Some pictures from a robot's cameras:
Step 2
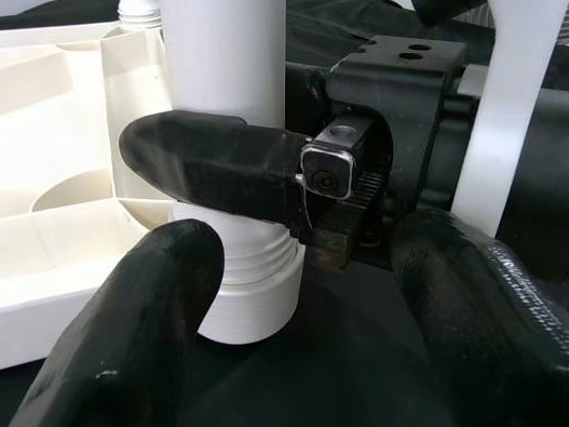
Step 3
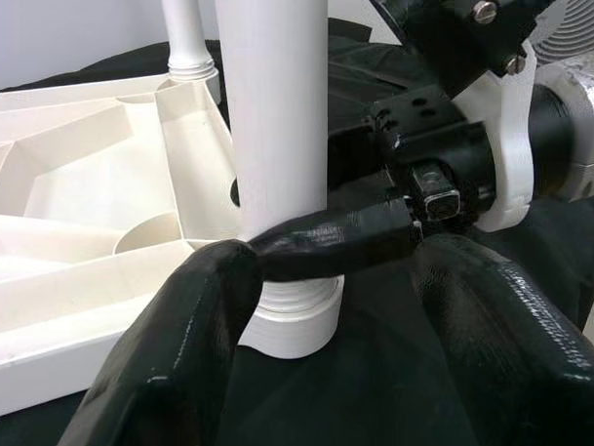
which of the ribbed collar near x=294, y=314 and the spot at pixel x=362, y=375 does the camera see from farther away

the spot at pixel x=362, y=375

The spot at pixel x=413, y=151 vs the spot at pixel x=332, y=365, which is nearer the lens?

the spot at pixel x=413, y=151

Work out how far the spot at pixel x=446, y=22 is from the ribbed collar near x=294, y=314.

~0.115 meters

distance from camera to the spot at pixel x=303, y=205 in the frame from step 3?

~0.122 meters

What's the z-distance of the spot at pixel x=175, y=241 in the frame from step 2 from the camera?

~0.080 meters

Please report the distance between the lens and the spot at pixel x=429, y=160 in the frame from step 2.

~0.088 meters

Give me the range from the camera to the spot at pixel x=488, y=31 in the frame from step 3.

~0.098 meters

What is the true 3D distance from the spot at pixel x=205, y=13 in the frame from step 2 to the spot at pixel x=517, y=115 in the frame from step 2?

~0.064 meters

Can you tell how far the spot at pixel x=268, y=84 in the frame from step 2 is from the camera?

~0.106 meters

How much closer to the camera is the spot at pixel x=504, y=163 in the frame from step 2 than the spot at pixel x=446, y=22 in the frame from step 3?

0.022 meters

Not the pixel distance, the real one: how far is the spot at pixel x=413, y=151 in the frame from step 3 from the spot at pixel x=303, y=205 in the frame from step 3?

~0.044 meters

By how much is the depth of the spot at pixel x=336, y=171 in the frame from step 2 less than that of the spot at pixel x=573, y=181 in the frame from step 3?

0.063 meters

